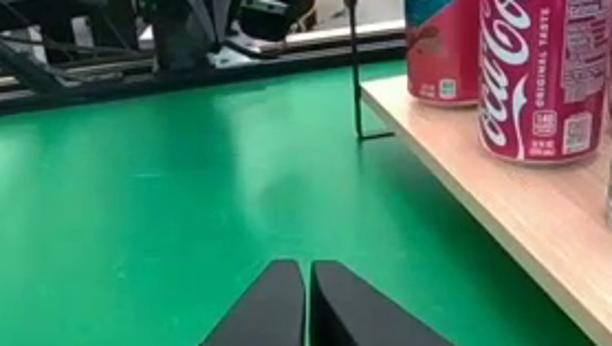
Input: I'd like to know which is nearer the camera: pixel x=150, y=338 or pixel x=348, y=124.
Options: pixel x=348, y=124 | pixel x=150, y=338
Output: pixel x=150, y=338
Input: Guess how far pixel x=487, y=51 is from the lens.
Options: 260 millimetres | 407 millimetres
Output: 407 millimetres
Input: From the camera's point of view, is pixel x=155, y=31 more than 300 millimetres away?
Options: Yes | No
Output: Yes
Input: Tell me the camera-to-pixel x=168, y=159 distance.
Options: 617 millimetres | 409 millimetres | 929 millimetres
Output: 617 millimetres
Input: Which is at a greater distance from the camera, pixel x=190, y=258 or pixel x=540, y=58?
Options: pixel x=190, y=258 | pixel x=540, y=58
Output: pixel x=190, y=258
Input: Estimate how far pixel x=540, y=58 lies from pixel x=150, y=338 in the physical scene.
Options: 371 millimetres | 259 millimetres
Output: 259 millimetres
